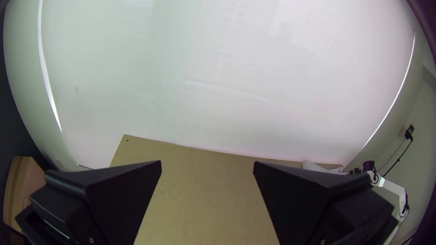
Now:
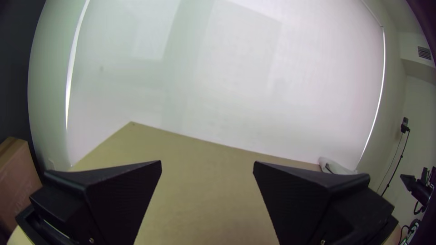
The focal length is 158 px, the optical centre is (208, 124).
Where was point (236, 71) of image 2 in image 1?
[239, 79]
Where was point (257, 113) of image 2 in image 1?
[259, 121]
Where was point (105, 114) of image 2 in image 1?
[96, 126]
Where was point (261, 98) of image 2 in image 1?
[266, 107]
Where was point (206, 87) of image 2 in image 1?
[200, 98]
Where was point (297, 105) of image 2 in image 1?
[305, 111]
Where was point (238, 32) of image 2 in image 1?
[244, 26]
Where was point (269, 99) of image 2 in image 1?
[275, 107]
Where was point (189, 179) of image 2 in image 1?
[187, 213]
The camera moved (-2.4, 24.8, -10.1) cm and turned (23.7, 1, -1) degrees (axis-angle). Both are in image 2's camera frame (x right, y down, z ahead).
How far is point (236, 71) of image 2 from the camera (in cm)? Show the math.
Same point in image 1: (239, 79)
Lens distortion: small
Without the rotation = (239, 79) rotated by (-23.7, -1, 1) degrees = (235, 146)
Disparity in y = 146 − 71 = 75 px
Pixels from centre = 146 − 124 = 22 px
Depth = (focal length × move down − pixels from centre × move ahead) / disparity = (158 × 24.8 − 22 × (-10.1)) / 75 = (3918.4 − (-222.2)) / 75 = 4140.6 / 75 = 55.2 cm
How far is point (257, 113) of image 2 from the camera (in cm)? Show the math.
Same point in image 1: (259, 121)
Lens distortion: small
Without the rotation = (259, 121) rotated by (-23.7, -1, 1) degrees = (260, 191)
Disparity in y = 191 − 113 = 78 px
Pixels from centre = 191 − 124 = 67 px
Depth = (focal length × move down − pixels from centre × move ahead) / disparity = (158 × 24.8 − 67 × (-10.1)) / 78 = (3918.4 − (-676.7)) / 78 = 4595.1 / 78 = 58.9 cm
